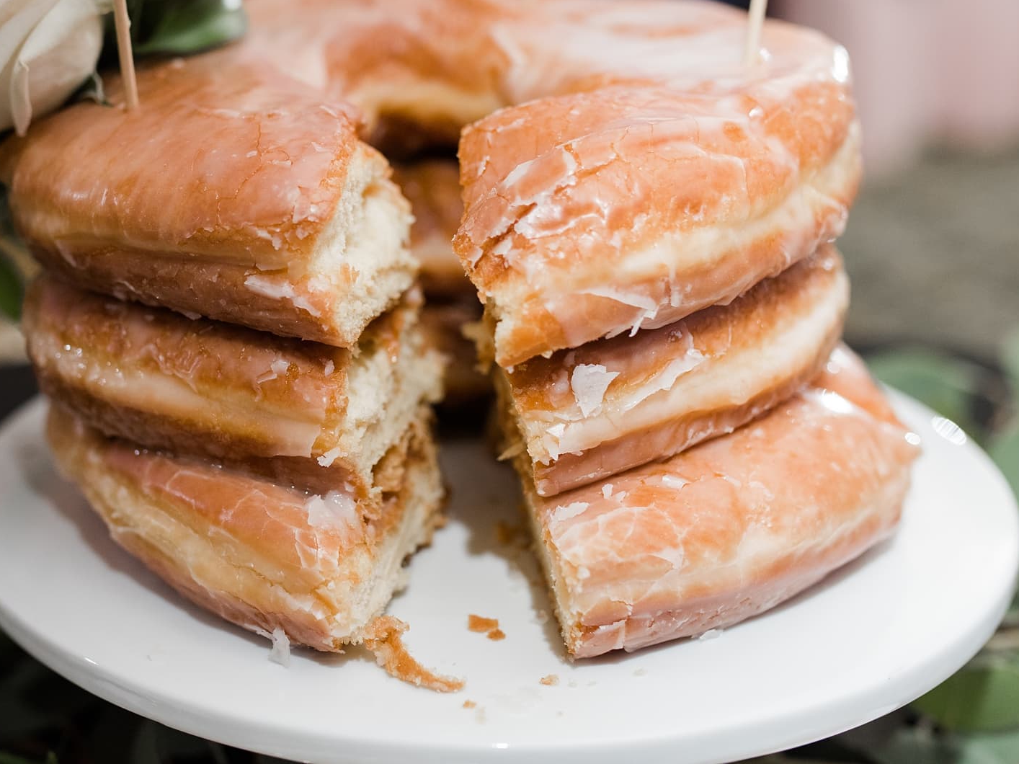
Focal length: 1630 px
**Question:** What depth would a depth sensor at the camera report for the glazed donut at (541, 174)? Give it in inches.
**Answer:** 17.0 inches

